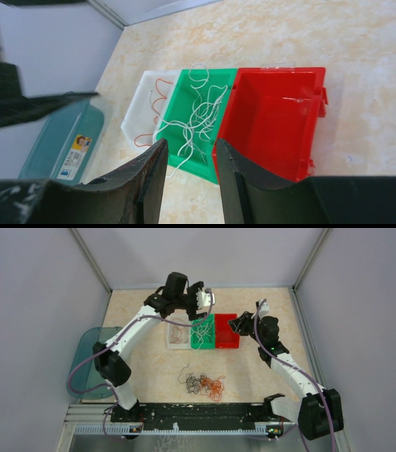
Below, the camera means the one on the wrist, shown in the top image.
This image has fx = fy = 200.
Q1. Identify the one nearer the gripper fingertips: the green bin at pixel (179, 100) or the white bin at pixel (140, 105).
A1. the green bin

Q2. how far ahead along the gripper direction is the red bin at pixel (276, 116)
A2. 130 mm

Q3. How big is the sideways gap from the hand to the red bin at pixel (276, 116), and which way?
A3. right by 133 mm

